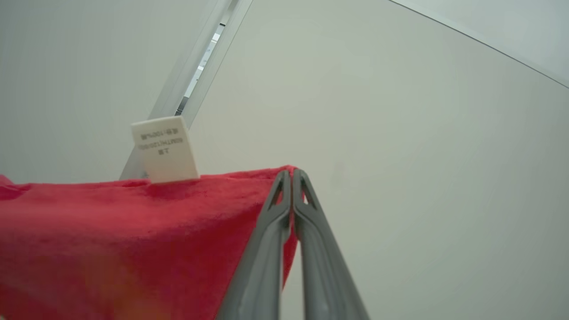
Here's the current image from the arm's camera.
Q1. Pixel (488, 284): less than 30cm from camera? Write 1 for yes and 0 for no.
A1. 0

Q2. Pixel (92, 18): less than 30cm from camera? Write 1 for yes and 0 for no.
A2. 0

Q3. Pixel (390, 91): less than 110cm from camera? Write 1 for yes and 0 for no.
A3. 1

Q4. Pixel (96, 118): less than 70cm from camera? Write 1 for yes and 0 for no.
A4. 1

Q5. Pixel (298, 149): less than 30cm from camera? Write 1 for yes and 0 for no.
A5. 0

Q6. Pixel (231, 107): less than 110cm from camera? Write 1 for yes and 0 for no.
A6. 1

